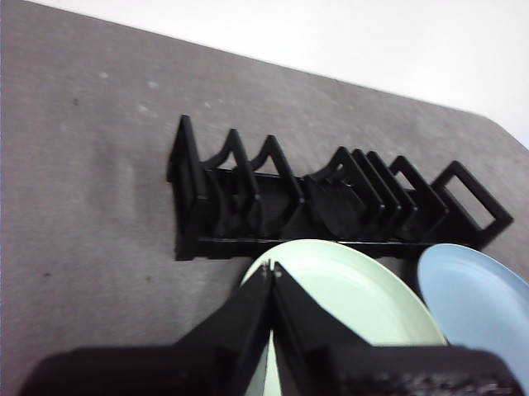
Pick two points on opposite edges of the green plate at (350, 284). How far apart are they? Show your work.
Physical span ~ 18.2 cm
Opposite edges: (267, 251), (442, 334)
Span in pixels = sqrt((442 - 267)**2 + (334 - 251)**2) = 194 px
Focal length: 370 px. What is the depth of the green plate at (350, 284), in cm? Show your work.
Depth = focal length * physical span / span in pixels = 370 * 18.2 / 194 = 34.7 cm
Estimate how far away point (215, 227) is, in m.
0.343
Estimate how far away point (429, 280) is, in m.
0.435
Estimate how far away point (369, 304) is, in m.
0.372
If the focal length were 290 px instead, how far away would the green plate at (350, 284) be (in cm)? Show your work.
Depth = focal length * physical span / span in pixels = 290 * 18.2 / 194 = 27.2 cm
